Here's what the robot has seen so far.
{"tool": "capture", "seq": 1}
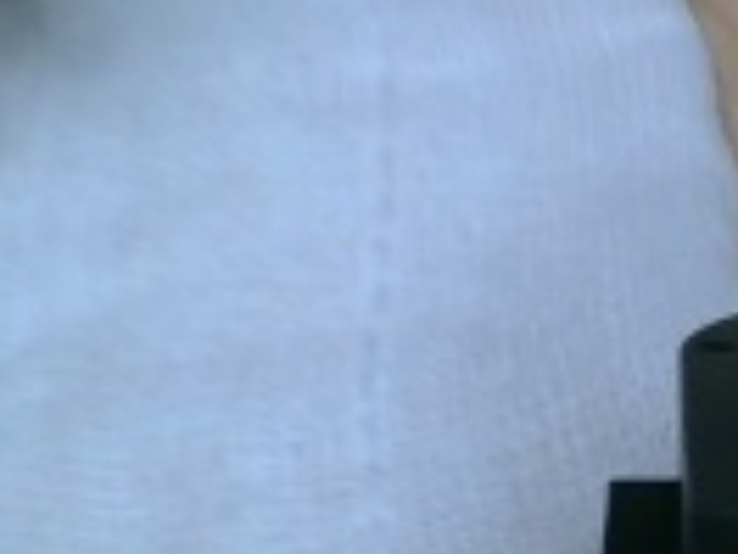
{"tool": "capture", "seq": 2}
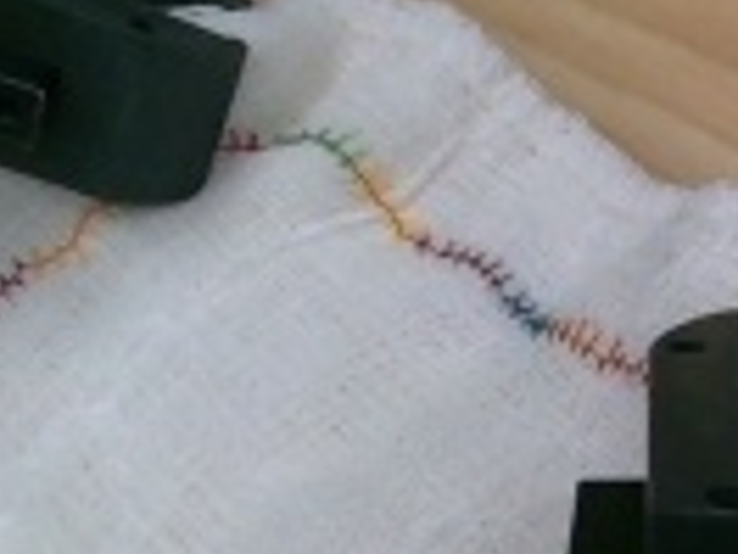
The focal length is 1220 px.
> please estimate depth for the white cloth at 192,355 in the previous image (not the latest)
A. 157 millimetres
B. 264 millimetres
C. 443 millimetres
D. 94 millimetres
A.
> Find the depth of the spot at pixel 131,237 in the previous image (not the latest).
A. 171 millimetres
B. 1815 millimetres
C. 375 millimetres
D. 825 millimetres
A.
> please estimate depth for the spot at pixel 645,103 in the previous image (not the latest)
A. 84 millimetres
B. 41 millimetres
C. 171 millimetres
C.
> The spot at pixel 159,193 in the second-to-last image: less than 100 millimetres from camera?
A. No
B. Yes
A.
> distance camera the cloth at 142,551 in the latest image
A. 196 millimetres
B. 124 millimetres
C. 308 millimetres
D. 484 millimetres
B.
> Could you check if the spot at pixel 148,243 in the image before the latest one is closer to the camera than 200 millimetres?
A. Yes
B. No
A.
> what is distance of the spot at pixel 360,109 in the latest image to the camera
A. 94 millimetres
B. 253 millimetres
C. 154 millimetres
C.
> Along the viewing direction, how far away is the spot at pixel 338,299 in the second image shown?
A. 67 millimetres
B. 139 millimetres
B.
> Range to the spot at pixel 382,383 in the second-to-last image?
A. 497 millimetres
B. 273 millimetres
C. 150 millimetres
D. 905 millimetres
C.
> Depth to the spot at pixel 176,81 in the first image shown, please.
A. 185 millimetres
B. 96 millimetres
A.
